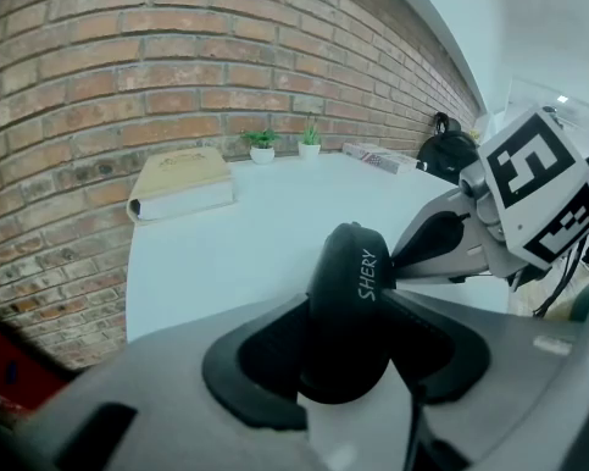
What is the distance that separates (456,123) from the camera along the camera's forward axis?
2.685 ft

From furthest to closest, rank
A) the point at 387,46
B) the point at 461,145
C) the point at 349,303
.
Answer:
the point at 461,145 > the point at 387,46 > the point at 349,303

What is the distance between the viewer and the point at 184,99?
12.94 inches

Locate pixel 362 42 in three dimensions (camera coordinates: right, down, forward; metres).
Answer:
(0.194, -0.653, 0.390)

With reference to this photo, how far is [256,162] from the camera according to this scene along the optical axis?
458 millimetres

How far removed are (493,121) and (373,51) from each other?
100.48 inches

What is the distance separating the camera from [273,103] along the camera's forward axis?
1.398 feet

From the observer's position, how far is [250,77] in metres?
0.359

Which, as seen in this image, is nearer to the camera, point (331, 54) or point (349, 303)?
point (349, 303)

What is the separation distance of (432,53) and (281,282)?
4.241 feet

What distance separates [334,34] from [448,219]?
622 mm

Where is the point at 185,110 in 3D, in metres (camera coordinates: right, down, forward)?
(-0.259, -0.265, 0.344)

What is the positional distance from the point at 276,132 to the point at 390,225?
40.8cm

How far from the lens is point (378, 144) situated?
72.7 centimetres

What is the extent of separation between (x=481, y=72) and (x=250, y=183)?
1.808 m

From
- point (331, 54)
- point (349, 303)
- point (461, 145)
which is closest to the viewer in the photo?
point (349, 303)

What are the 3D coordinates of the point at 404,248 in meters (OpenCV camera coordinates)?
(0.116, 0.017, 0.175)

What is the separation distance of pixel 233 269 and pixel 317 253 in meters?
0.098

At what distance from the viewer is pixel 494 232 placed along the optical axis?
84 mm

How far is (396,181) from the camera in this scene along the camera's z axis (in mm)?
440

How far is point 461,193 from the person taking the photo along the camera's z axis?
126 mm

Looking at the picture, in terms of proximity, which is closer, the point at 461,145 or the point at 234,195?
the point at 234,195

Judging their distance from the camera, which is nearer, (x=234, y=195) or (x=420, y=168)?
(x=234, y=195)
